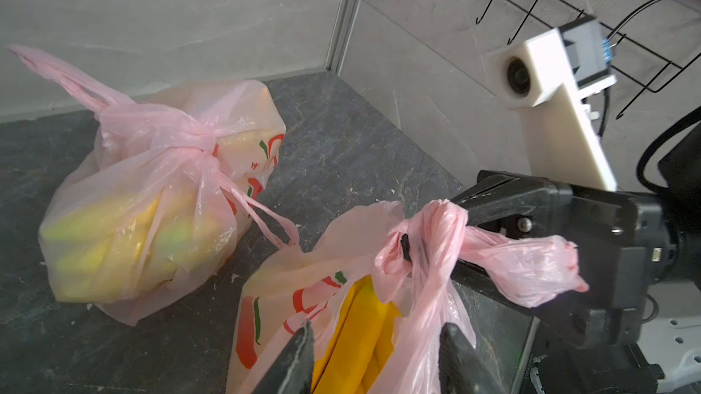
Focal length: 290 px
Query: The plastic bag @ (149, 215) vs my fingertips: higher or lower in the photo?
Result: higher
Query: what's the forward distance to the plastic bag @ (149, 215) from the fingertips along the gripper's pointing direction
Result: 6.5 in
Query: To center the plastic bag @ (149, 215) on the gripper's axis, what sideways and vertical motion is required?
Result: left by 8.3 in, then down by 2.4 in
